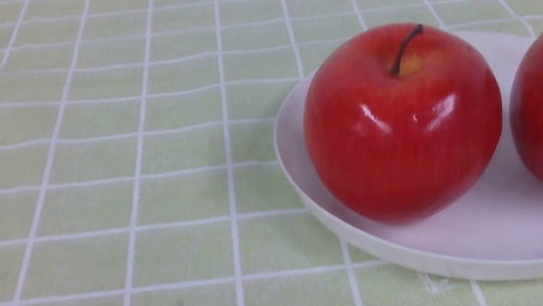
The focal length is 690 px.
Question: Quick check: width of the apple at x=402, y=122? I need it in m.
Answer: 0.081 meters

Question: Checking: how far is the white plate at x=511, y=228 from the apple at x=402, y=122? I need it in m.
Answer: ~0.080 meters

